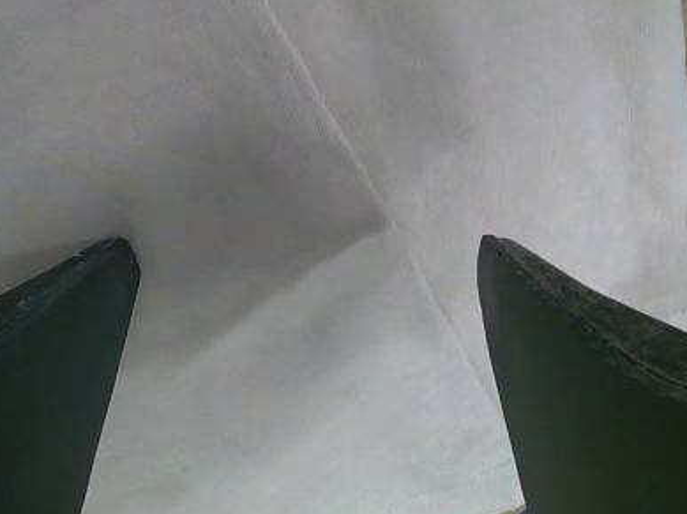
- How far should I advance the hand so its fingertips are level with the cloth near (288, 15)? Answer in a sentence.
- Ignoring sideways offset, the cloth is ahead of the fingertips along the gripper's axis by 3.8 centimetres.
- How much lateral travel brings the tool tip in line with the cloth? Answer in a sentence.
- Centering the tool tip on the cloth calls for a sideways translation of 0.3 centimetres to the left.
